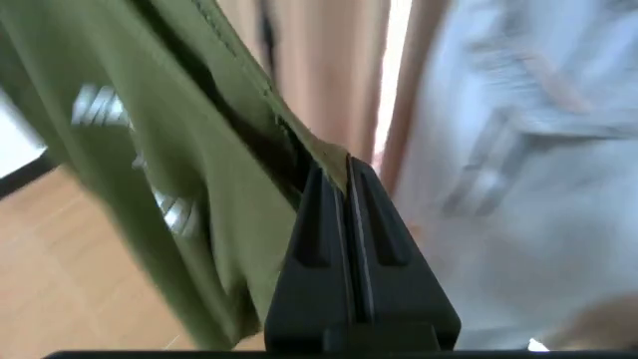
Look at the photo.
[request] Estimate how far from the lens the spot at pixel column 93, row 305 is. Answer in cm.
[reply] ~118.2cm
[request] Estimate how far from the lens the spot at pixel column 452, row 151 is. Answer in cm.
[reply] ~53.8cm
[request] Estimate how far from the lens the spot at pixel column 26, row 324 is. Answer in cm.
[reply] ~115.3cm
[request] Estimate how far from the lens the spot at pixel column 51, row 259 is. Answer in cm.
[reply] ~130.0cm
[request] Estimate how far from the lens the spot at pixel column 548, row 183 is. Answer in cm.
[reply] ~32.9cm
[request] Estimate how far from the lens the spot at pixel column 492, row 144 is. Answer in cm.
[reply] ~41.0cm
